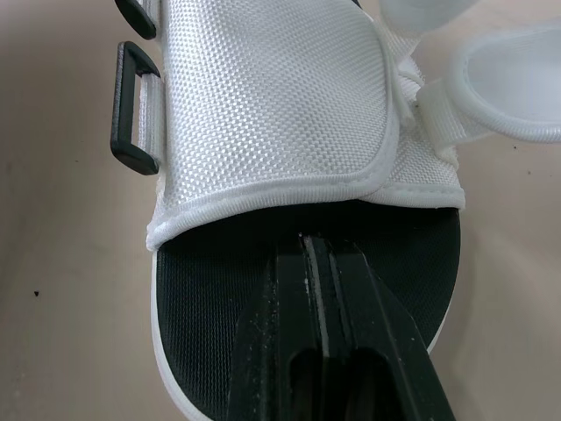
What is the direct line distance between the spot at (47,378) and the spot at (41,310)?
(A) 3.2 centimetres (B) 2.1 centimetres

(B) 2.1 centimetres

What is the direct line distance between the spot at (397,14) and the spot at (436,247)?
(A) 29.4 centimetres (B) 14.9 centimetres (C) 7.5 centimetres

(C) 7.5 centimetres

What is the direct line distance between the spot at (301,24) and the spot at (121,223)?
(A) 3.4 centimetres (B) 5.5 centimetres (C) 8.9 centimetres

(C) 8.9 centimetres

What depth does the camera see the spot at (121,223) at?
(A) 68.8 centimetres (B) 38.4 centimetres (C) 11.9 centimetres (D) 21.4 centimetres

(C) 11.9 centimetres

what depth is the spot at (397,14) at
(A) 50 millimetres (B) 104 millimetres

(B) 104 millimetres

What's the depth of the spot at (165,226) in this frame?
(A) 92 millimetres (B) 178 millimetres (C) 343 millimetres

(A) 92 millimetres

